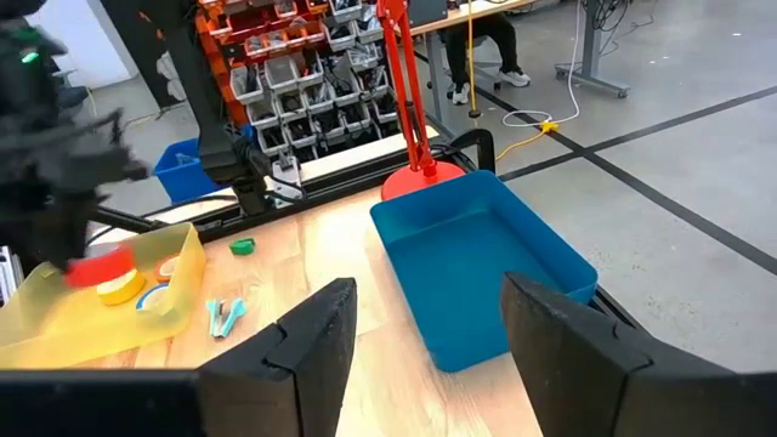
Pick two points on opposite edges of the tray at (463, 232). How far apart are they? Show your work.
Actual size ~ 19.5 cm
Edges: (405, 293), (553, 231)
Apparent size = sqrt((553 - 405)**2 + (293 - 231)**2) = 160 px
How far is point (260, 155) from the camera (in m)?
0.67
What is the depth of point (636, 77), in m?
2.92
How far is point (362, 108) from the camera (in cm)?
246.5
